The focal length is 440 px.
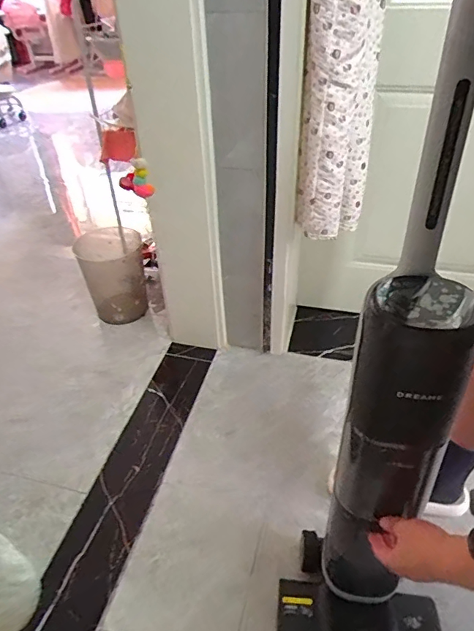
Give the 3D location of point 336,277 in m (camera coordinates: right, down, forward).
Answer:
(0.336, -0.130, 1.500)

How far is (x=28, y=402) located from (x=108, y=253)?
0.546 metres

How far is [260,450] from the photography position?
1.138 m

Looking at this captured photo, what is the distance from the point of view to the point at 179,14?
1.013 meters

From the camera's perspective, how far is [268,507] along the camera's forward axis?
3.311ft

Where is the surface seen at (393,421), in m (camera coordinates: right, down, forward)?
(0.187, 0.127, 0.529)

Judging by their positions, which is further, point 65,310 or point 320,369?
point 65,310

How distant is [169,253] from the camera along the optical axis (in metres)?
1.294

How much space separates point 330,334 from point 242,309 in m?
0.358

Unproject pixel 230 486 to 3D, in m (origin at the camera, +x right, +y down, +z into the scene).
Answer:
(-0.017, 0.412, 1.066)

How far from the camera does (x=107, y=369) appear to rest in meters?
1.422

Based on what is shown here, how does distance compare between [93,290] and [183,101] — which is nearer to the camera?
[183,101]

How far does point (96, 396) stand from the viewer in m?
1.319

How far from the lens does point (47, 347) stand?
1522mm

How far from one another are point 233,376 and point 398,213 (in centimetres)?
69.0

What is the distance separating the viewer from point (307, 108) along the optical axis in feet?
3.071

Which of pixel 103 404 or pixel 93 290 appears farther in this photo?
pixel 93 290

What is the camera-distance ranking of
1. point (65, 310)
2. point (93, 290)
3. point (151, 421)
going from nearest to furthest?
point (151, 421), point (93, 290), point (65, 310)

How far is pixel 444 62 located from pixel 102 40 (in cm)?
117.9

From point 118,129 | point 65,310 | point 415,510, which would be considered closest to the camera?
point 415,510

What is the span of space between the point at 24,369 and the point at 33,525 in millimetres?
590

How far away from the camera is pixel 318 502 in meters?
1.003

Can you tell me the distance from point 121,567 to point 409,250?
86.5 cm
